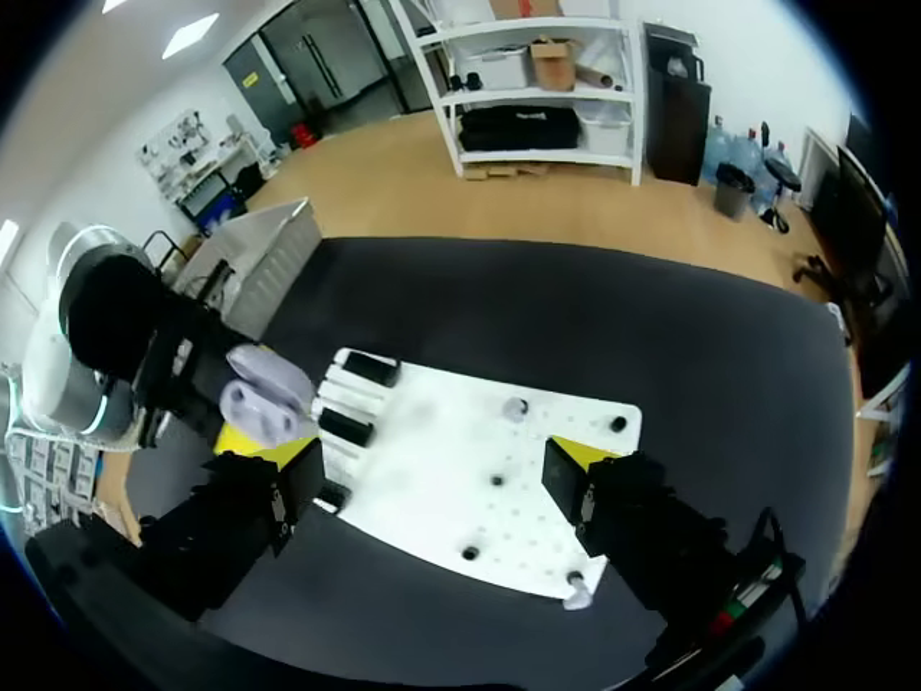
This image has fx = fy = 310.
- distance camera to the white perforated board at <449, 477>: 22 centimetres.
